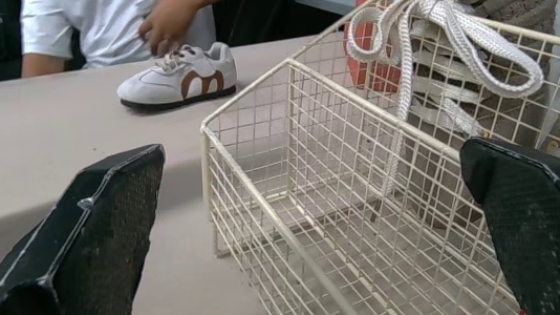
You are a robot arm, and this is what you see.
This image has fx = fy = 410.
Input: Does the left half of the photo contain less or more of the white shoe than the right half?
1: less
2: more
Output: 2
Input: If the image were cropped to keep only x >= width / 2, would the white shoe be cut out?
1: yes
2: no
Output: 1
